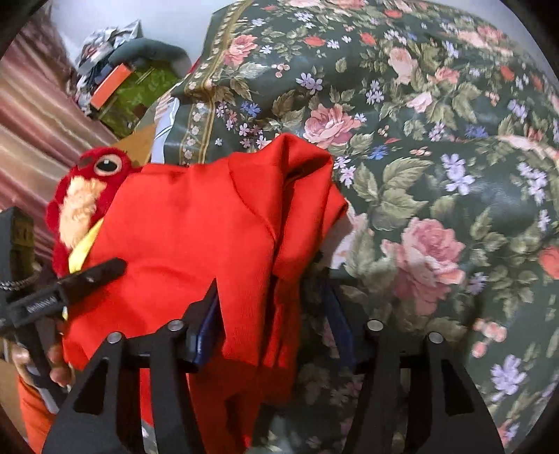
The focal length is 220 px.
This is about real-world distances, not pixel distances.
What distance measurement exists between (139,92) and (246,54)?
115.9 centimetres

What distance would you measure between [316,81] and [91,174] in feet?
1.348

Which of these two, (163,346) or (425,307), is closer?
(163,346)

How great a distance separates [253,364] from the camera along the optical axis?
88mm

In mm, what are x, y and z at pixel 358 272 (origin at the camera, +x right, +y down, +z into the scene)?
(53, 26, 125)

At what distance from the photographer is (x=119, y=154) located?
0.359 m

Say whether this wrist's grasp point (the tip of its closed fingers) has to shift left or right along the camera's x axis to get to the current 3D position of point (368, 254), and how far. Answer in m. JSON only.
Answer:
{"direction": "right", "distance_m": 0.059}

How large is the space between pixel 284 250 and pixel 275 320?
3.7 cm

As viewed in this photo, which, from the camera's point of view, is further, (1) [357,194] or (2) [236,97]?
(2) [236,97]

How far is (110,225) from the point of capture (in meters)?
0.168

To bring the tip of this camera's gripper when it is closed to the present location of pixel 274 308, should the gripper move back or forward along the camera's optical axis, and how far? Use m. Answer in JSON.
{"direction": "back", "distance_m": 0.024}

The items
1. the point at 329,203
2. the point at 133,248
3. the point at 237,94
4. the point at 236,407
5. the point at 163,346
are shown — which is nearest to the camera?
the point at 163,346

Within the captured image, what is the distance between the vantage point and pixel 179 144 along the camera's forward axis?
10.23 inches

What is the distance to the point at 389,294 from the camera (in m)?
0.107

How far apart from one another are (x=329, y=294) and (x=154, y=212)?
0.449ft

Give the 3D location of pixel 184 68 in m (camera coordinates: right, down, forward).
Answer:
(-0.593, -1.090, 1.046)

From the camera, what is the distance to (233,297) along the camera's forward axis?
0.091 meters

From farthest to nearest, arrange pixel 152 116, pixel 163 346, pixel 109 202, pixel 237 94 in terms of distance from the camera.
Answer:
pixel 152 116 > pixel 109 202 > pixel 237 94 > pixel 163 346

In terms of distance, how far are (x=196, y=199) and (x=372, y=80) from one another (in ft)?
0.747

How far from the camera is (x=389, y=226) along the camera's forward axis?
11.9 centimetres

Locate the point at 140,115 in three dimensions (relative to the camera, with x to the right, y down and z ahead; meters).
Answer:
(-0.777, -0.678, 0.951)

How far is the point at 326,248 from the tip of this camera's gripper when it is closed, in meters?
0.045

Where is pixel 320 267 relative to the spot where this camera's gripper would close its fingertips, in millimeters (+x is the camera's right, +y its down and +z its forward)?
(31, -12, 11)

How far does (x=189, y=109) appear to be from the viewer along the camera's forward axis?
9.88 inches

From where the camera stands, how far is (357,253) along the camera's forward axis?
0.425 feet

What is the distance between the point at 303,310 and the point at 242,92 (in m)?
0.237

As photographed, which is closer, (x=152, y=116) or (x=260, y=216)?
(x=260, y=216)
